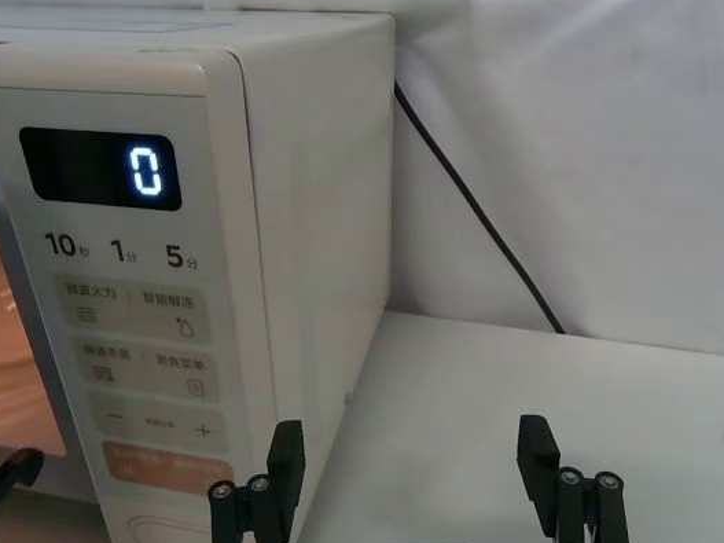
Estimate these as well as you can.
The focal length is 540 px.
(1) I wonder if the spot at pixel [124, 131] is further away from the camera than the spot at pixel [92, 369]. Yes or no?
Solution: No.
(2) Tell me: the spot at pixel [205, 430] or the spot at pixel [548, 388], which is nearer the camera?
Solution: The spot at pixel [205, 430].
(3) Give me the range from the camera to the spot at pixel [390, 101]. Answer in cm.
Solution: About 40.8 centimeters.
